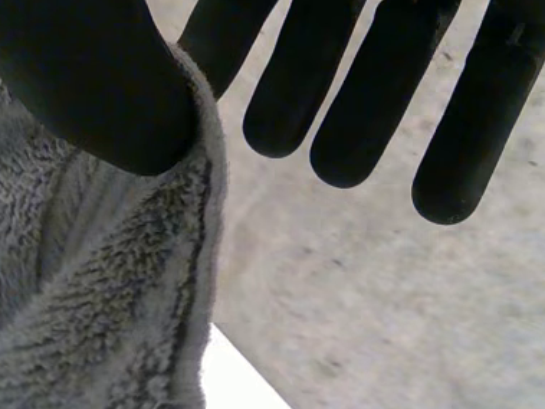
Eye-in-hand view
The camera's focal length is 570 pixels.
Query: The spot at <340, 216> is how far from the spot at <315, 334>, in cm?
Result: 14.4
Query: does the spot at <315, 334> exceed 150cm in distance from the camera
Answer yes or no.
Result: No
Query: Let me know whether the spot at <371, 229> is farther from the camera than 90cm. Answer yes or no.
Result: No
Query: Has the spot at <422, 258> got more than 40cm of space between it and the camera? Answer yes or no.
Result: Yes
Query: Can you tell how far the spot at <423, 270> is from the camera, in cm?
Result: 63.3
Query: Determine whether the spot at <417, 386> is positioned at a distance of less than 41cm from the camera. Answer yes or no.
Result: No
